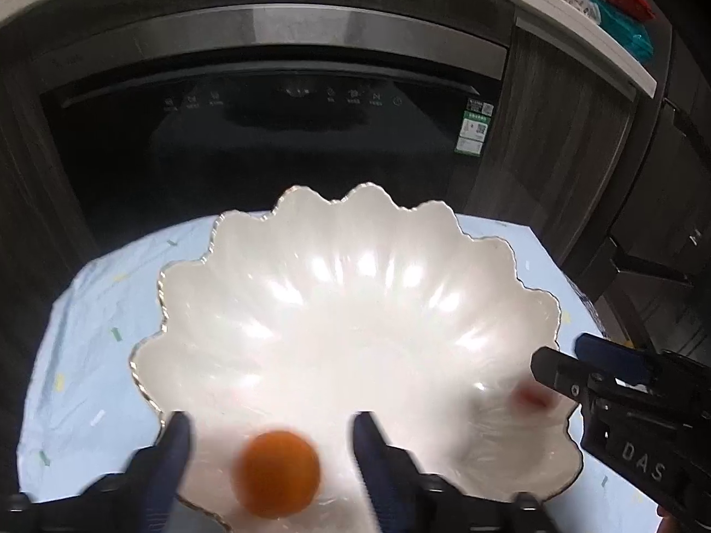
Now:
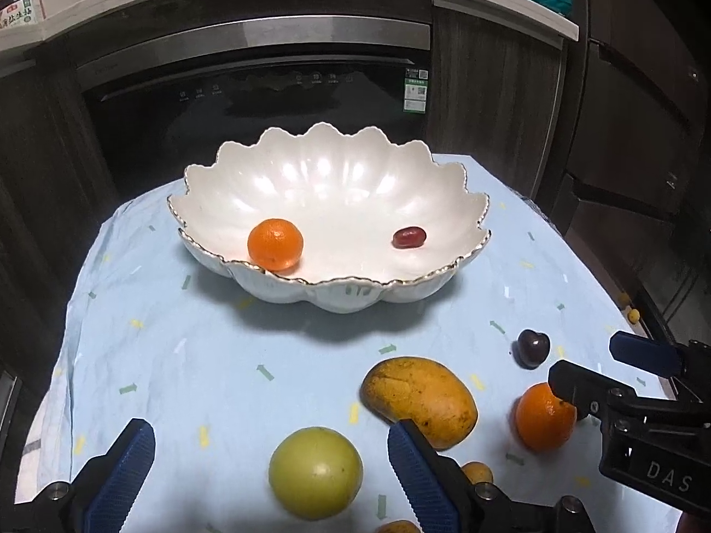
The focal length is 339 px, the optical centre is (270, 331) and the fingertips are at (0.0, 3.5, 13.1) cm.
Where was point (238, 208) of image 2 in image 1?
[242, 331]
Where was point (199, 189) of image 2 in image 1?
[185, 299]
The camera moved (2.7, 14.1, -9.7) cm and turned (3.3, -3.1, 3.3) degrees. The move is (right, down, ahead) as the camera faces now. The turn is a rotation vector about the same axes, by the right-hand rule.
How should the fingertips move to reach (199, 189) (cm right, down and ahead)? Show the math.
In image 1: (185, 299)
Lens distortion: too large to triangulate
Depth ~ 30.5 cm
Right of the camera ~ -6.9 cm
Down from the camera ~ -13.8 cm
Offset = (right, down, depth) - fingertips = (-6.9, -13.8, 30.5) - (0.0, 3.5, 13.1) = (-6.9, -17.3, 17.4) cm
Is that point where the fingertips would close? no
